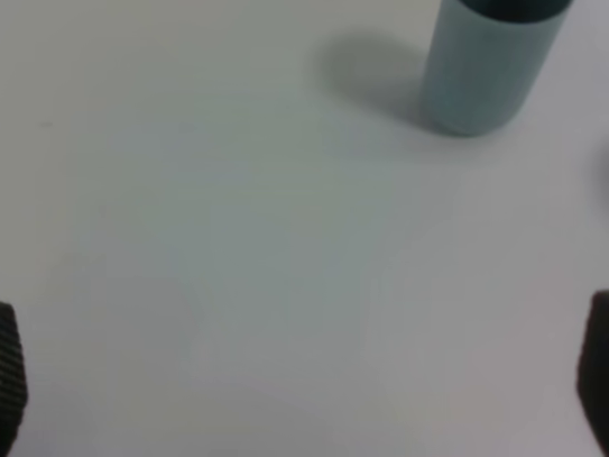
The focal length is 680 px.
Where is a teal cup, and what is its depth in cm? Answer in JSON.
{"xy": [491, 43], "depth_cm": 38.6}
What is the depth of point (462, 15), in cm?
38.8
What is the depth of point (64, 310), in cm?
37.9
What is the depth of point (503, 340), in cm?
36.1
